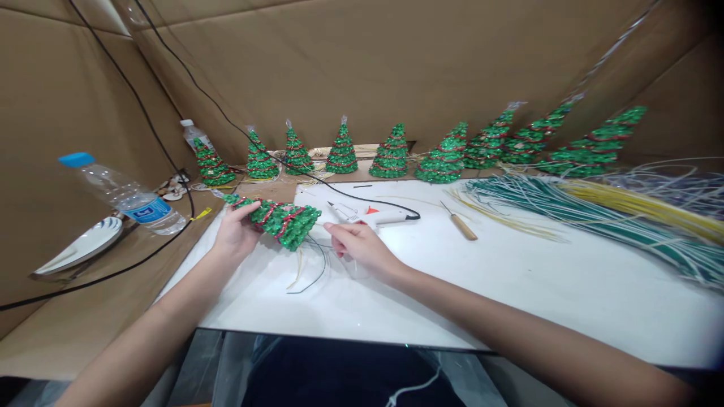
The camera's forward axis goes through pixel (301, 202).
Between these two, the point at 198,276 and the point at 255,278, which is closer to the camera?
the point at 198,276

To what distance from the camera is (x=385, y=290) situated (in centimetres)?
24.4

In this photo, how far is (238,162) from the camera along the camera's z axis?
670 millimetres

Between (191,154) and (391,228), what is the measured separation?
63.7 centimetres

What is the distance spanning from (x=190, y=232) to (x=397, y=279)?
398 mm

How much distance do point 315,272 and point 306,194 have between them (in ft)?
0.838

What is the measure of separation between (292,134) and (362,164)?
0.254m

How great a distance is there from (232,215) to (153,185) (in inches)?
14.77

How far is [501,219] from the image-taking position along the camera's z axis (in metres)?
0.327

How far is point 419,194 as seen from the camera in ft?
1.360

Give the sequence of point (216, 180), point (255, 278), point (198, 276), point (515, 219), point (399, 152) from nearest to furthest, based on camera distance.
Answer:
point (198, 276) → point (255, 278) → point (515, 219) → point (399, 152) → point (216, 180)

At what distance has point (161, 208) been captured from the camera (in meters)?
0.342

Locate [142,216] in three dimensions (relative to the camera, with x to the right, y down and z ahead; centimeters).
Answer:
(-28.6, 3.4, 32.2)

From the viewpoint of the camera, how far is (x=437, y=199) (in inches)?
15.41

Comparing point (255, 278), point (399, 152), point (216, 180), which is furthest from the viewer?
point (216, 180)

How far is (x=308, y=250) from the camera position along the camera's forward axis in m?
0.312

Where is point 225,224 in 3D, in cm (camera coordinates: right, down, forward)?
(-10.5, 4.0, 24.6)

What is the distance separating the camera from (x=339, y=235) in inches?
9.45

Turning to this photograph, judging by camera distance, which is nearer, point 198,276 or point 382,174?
point 198,276

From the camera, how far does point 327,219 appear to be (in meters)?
0.379

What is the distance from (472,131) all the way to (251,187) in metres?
0.778

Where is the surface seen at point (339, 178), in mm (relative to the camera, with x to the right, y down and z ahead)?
(109, -94, 514)
